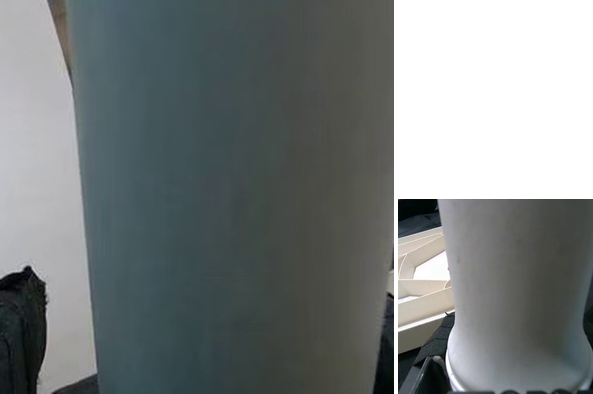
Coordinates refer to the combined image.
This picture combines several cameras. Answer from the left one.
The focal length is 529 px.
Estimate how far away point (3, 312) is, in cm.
8.2
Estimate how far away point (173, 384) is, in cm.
6.2
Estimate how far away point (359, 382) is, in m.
0.062
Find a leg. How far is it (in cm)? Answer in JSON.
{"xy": [241, 252], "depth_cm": 5.4}
